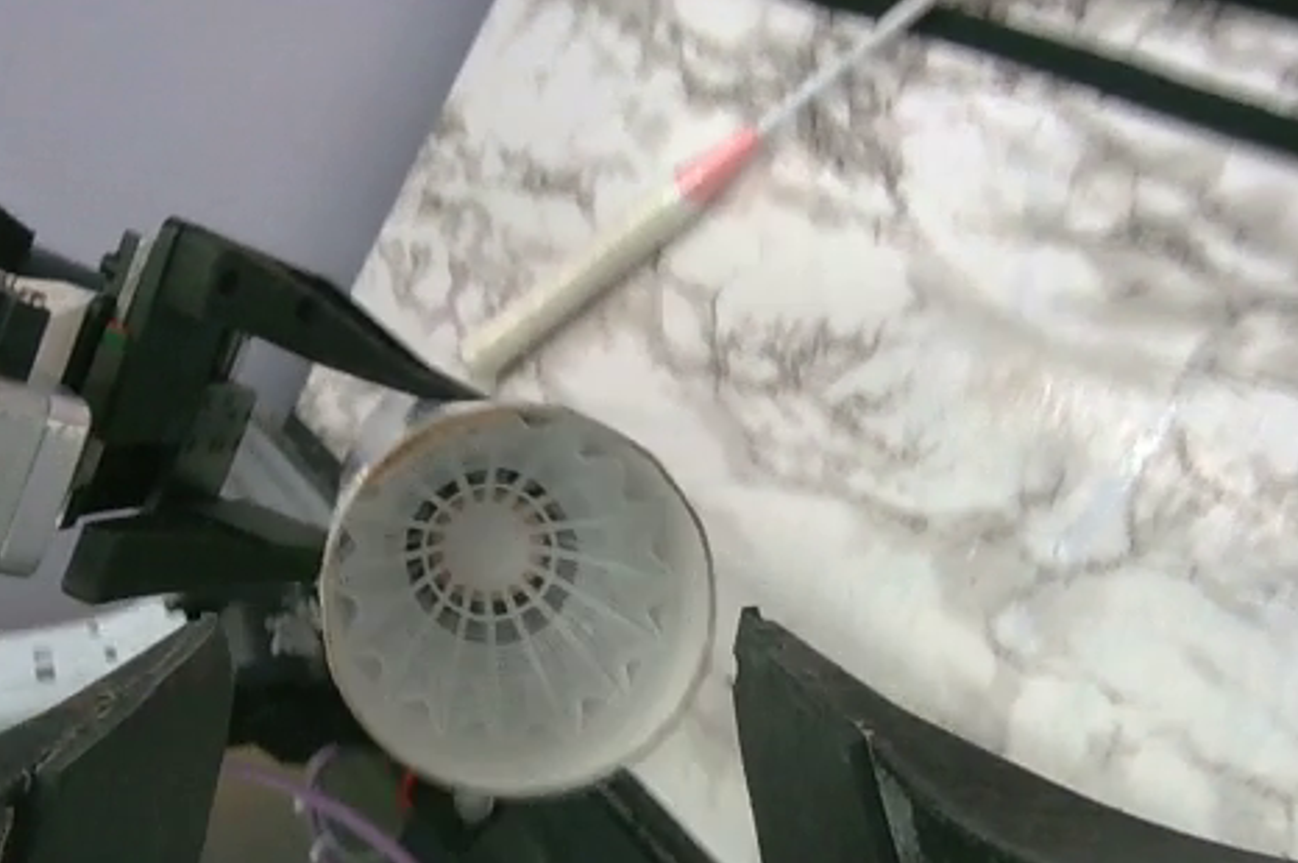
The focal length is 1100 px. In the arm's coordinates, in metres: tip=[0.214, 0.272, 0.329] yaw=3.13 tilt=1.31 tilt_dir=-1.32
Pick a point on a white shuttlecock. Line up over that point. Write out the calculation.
White shuttlecock: at (513, 577)
Going straight down, the gripper lands at: (690, 686)
Offset right in the image ≈ -0.022 m
Offset up in the image ≈ 0.020 m
Image right, in the arm's axes = (cos(yaw), sin(yaw)) = (cos(3.13), sin(3.13)) = (-1.000, 0.012)
Image up, in the arm's axes = (-sin(yaw), cos(yaw)) = (-0.012, -1.000)
Move = offset right · image right + offset up · image up = -0.022 · (-1.000, 0.012) + 0.020 · (-0.012, -1.000) = (0.022, -0.020) m
Goal = tip + move = (0.214, 0.272) + (0.022, -0.020) = (0.236, 0.252) m
Distance to move = √(0.022² + (-0.020)²) = 0.030 m
Lined up already (within 0.02 m)? 0.030 ≥ 0.02, so no
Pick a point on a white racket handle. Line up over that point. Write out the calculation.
White racket handle: at (644, 232)
Going straight down, the gripper lands at: (690, 686)
Offset right in the image ≈ -0.181 m
Offset up in the image ≈ 0.282 m
Image right, in the arm's axes = (cos(yaw), sin(yaw)) = (cos(3.13), sin(3.13)) = (-1.000, 0.012)
Image up, in the arm's axes = (-sin(yaw), cos(yaw)) = (-0.012, -1.000)
Move = offset right · image right + offset up · image up = -0.181 · (-1.000, 0.012) + 0.282 · (-0.012, -1.000) = (0.178, -0.284) m
Goal = tip + move = (0.214, 0.272) + (0.178, -0.284) = (0.392, -0.012) m
Distance to move = √(0.178² + (-0.284)²) = 0.335 m
Lined up already (within 0.02 m)? 0.335 ≥ 0.02, so no
